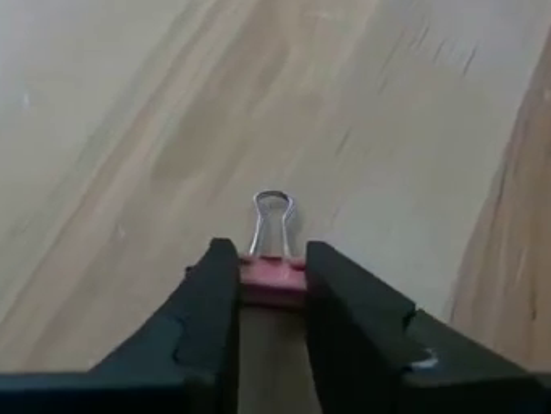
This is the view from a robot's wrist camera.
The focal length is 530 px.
(1) depth from camera for the spot at pixel (x=380, y=193)
Report lengths in centimetres.
Solution: 10.7
(2) camera to the spot at pixel (x=267, y=240) longer than camera to the spot at pixel (x=445, y=49)?
Solution: nope
(3) Please verify whether the lens is less than 20 cm from the spot at pixel (x=273, y=400).
Solution: yep
(4) How much distance separates the camera from the spot at pixel (x=206, y=54), in centimetres?
Solution: 11.2
(5) Distance of the spot at pixel (x=314, y=246) from camera < 19 cm?
Solution: yep
(6) Compute the depth of the spot at pixel (x=420, y=248) in camera coordinates. Report lengths in centimetres.
Solution: 10.6
